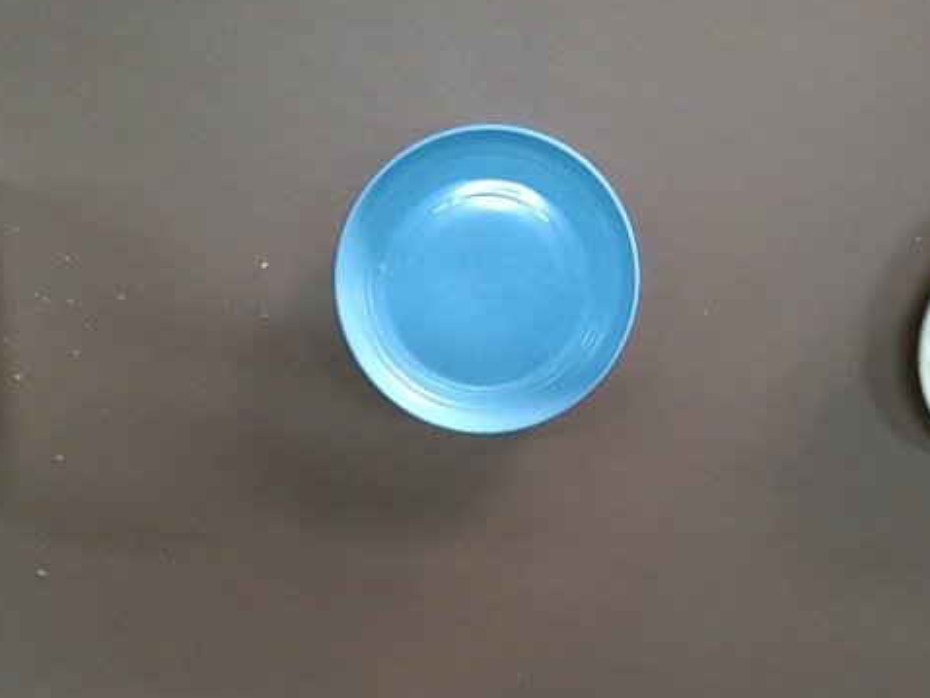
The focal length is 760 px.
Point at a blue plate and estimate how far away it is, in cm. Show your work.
Pixel: (487, 275)
Edges: (487, 127), (487, 432)
Size in pixels = 432 - 127 = 305 px
Real size ≈ 19.7 cm
Distance from the camera = focal length * real size / size in pixels = 760 * 19.7 / 305 = 49.1 cm
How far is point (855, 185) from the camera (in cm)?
49.3
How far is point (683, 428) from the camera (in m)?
0.550
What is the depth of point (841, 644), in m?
0.610
